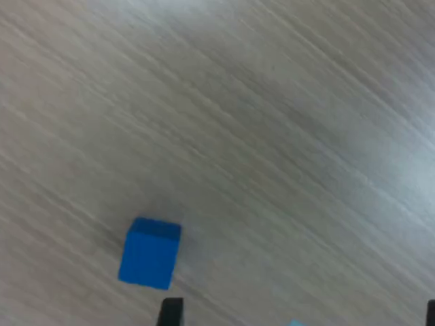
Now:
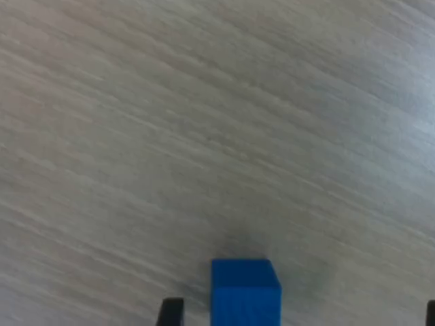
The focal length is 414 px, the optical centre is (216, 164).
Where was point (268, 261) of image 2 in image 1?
[180, 226]
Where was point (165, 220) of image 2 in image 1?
[105, 178]
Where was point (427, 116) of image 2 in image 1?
[321, 137]
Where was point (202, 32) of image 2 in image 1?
[160, 39]
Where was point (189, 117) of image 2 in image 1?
[139, 101]
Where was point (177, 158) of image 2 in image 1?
[124, 131]
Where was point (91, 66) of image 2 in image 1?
[70, 47]
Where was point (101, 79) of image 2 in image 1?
[76, 58]
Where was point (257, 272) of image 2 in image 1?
[168, 230]
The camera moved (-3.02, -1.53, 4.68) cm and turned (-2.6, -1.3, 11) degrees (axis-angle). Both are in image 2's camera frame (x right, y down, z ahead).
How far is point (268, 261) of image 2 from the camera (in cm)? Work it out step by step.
In image 1: (180, 226)
Lens distortion: small
Corrected for the turn = (180, 226) rotated by (2.6, 1.3, -11) degrees = (200, 212)
Disparity in x = 200 - 268 = -68 px
Pixels from centre = 200 - 216 = -16 px
Depth = (focal length × move right - pixels from centre × move ahead) / disparity = (414 × (-3.02) - (-16) × 4.68) / (-68) = (-1250.28 - (-74.88)) / (-68) = -1175.4 / (-68) = 17.3 cm
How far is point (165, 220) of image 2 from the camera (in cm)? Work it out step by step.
In image 1: (105, 178)
Lens distortion: small
Corrected for the turn = (105, 178) rotated by (2.6, 1.3, -11) degrees = (118, 179)
Disparity in x = 118 - 165 = -47 px
Pixels from centre = 118 - 216 = -98 px
Depth = (focal length × move right - pixels from centre × move ahead) / disparity = (414 × (-3.02) - (-98) × 4.68) / (-47) = (-1250.28 - (-458.64)) / (-47) = -791.64 / (-47) = 16.8 cm
